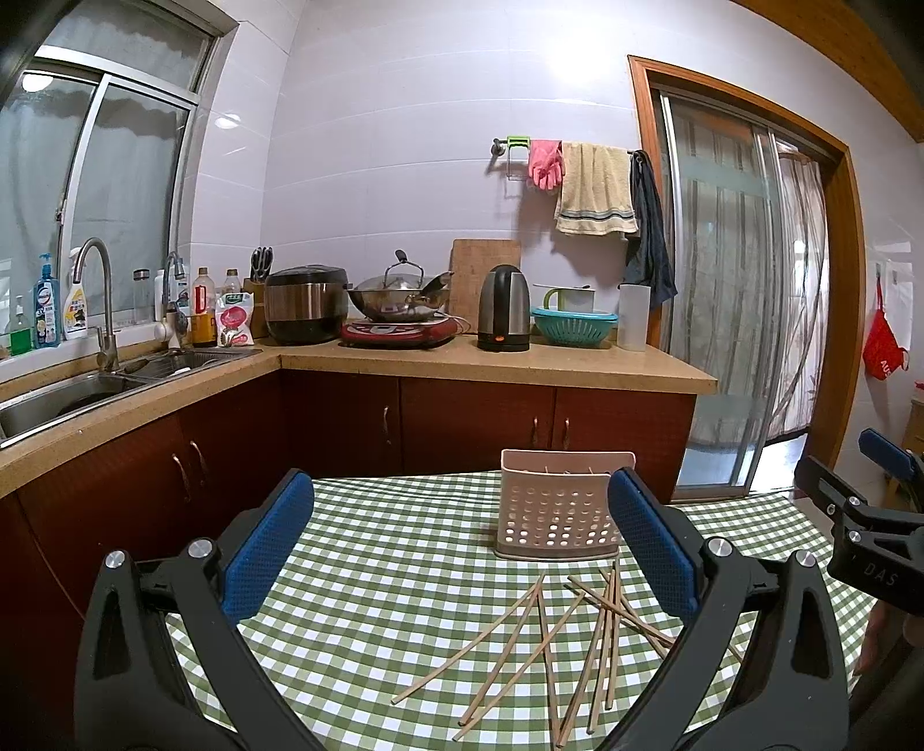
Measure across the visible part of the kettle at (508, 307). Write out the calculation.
True span ≈ 14.1 cm
Edges: (478, 307), (529, 308)
Span in pixels = √((529 − 478)² + (308 − 307)²) = 51 px
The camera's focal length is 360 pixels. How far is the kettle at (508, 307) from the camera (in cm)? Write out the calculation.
Depth = focal length × true span ÷ span in pixels = 360 × 14.1 ÷ 51 = 99.5 cm
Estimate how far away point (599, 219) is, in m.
1.099
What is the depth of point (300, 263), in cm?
140.3
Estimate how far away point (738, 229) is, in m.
1.277
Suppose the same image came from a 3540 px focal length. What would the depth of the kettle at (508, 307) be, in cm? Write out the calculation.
Depth = focal length × true span ÷ span in pixels = 3540 × 14.1 ÷ 51 = 978.7 cm
